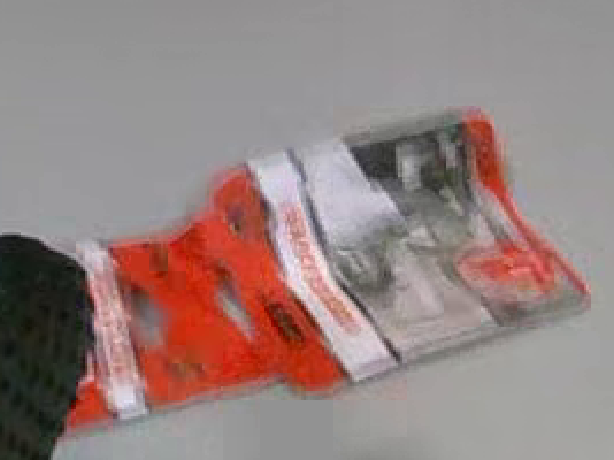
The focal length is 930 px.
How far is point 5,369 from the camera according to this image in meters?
0.079

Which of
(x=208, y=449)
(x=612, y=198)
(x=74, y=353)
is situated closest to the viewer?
(x=74, y=353)

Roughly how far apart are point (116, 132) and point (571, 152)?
142mm

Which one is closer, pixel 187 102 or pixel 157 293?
pixel 157 293

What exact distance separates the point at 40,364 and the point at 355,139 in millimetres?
176

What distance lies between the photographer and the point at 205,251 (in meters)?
0.240

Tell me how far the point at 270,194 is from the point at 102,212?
4.9 cm

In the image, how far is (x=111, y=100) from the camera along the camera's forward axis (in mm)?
307

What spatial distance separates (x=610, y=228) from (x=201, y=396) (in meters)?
0.121

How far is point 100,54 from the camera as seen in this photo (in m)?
0.334

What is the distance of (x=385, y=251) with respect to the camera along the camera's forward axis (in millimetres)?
243

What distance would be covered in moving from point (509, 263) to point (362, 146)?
5.1 centimetres

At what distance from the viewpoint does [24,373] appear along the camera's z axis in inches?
3.27

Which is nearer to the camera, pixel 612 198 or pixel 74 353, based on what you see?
pixel 74 353

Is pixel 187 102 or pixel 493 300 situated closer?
pixel 493 300

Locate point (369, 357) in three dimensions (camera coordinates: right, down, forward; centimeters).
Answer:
(1.4, 2.9, 21.5)

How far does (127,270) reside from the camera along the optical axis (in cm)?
23.7

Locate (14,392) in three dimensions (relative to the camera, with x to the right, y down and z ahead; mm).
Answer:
(-25, 14, 81)

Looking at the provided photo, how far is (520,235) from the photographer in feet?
0.810

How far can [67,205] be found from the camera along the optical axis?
0.261 m

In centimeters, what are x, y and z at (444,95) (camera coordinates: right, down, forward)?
(4.6, -4.6, 30.5)

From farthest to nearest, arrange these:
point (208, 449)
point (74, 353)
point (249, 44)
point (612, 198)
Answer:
point (249, 44), point (612, 198), point (208, 449), point (74, 353)
